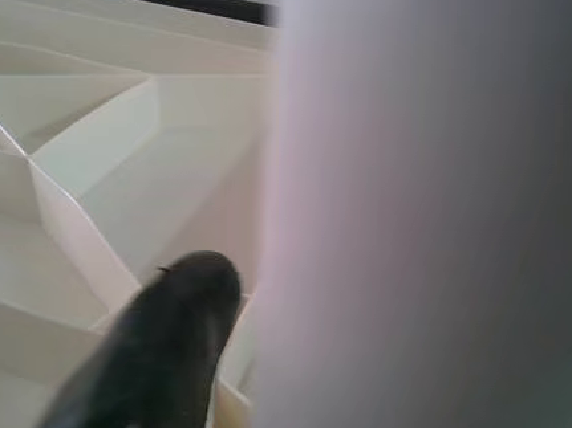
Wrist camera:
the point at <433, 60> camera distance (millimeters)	60
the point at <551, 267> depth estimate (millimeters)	61
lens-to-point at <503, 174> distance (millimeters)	61
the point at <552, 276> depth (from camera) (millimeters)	62
